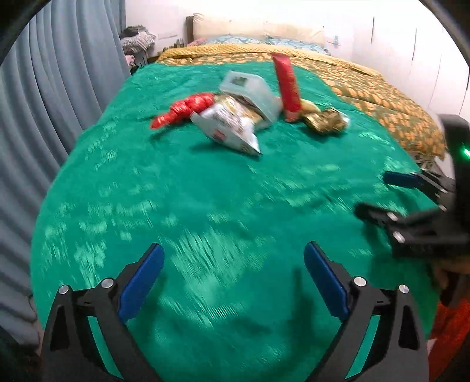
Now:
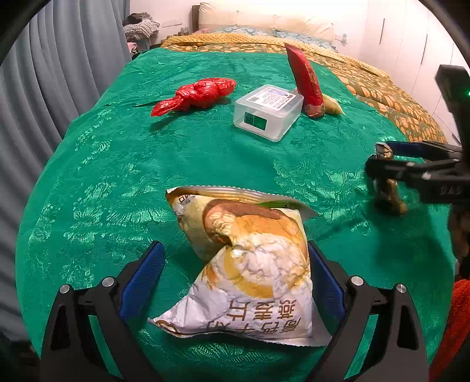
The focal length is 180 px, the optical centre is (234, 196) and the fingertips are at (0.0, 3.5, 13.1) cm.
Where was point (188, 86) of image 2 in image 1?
[180, 102]
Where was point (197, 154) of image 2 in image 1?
[189, 158]
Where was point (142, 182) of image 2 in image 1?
[144, 181]
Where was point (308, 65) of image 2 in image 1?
[290, 74]
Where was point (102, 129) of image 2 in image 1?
[108, 140]
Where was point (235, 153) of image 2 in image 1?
[218, 157]
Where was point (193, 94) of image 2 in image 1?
[184, 109]
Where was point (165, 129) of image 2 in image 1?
[162, 139]
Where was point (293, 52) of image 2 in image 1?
[279, 61]
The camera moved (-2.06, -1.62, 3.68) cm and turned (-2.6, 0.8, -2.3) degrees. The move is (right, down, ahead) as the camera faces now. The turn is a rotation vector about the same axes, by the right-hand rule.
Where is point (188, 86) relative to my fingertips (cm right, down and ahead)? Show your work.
In image 1: (180, 102)
Lens distortion: too large to triangulate
Depth: about 20.7 cm
Right of the camera: about -6.3 cm
Down from the camera: about -15.0 cm
Offset = (right, down, depth) - fingertips = (-6.3, -15.0, 20.7) - (0.0, 3.5, 13.1) = (-6.3, -18.5, 7.6) cm
Between the fingers? no
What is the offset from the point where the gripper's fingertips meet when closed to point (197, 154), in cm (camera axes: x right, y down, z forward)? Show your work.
In image 1: (189, 158)
Lens distortion: too large to triangulate
Depth: about 16.7 cm
Right of the camera = (x - centre x) * depth / focal length = (197 - 234) * 16.7 / 180 = -3.4 cm
Down from the camera = (y - centre y) * depth / focal length = (154 - 196) * 16.7 / 180 = -3.9 cm
Offset = (right, down, depth) - fingertips = (-3.4, -3.9, 16.7) - (0.0, 3.5, 13.1) = (-3.4, -7.4, 3.6) cm
Between the fingers? no
